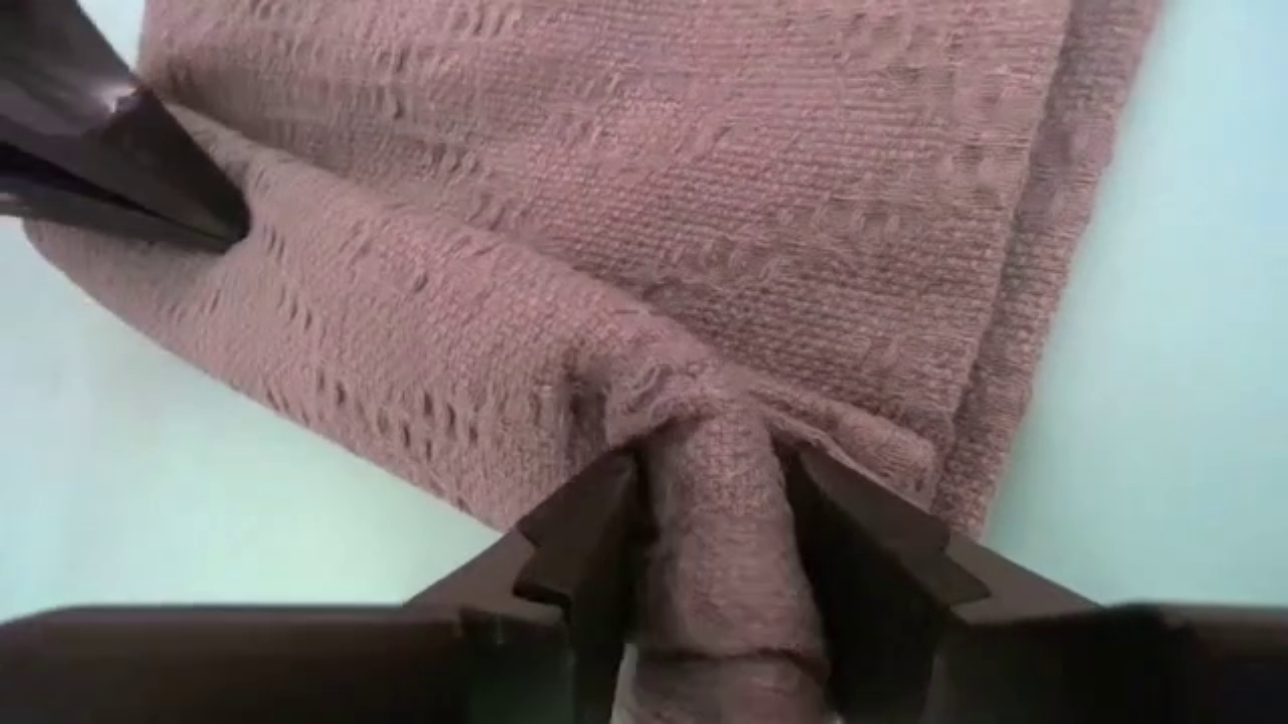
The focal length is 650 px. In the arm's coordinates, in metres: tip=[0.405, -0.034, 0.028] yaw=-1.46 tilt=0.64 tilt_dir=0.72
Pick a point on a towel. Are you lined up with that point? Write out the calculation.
Towel: pixel (677, 228)
Spot straight below the gripper: (710, 475)
Gap right in the image ~ -0.010 m
Gap up in the image ~ 0.048 m
Image right, in the arm's axes = (cos(yaw), sin(yaw)) = (cos(-1.46), sin(-1.46)) = (0.111, -0.994)
Image up, in the arm's axes = (-sin(yaw), cos(yaw)) = (0.994, 0.111)
Move = gap right * image right + gap up * image up = -0.010 * (0.111, -0.994) + 0.048 * (0.994, 0.111) = (0.047, 0.015) m
New position = tip + move = (0.405, -0.034) + (0.047, 0.015) = (0.452, -0.019) m
Distance to move = sqrt(0.047**2 + 0.015**2) = 0.049 m
Lined up (within 0.02 m)? 0.049 >= 0.02, so no
